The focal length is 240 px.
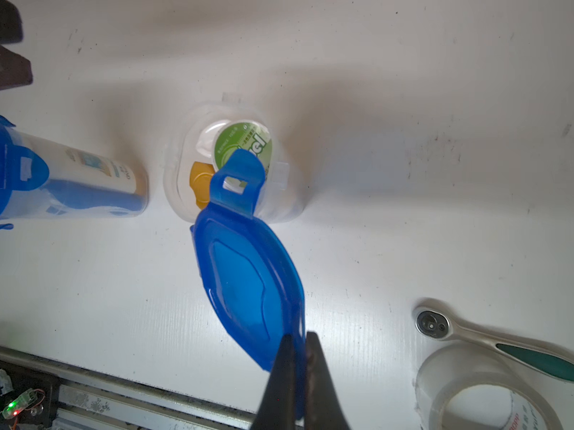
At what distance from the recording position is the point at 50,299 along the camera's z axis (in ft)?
1.21

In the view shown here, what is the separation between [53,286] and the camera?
36.9cm

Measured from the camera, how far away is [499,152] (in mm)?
239

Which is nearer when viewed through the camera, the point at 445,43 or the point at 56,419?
the point at 445,43

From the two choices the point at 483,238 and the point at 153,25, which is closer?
the point at 483,238

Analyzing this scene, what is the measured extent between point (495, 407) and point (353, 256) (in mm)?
181

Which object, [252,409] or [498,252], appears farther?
[252,409]

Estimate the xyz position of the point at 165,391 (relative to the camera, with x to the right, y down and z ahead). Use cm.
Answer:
(-15.6, 21.2, 32.0)

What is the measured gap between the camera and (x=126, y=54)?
360 millimetres

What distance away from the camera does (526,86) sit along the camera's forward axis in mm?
236

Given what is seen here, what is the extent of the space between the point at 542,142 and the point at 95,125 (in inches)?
21.98

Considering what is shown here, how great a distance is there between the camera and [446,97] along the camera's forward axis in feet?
0.83

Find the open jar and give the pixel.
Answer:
(283, 203)

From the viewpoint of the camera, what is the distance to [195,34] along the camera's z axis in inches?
13.11

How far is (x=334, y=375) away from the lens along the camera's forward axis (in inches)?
10.57

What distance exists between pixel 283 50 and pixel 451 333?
34.7 centimetres

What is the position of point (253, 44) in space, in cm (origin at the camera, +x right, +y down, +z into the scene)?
(-4.3, -20.7, 31.1)

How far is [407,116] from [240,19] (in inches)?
9.70

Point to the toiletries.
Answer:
(240, 144)

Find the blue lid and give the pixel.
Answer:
(245, 275)
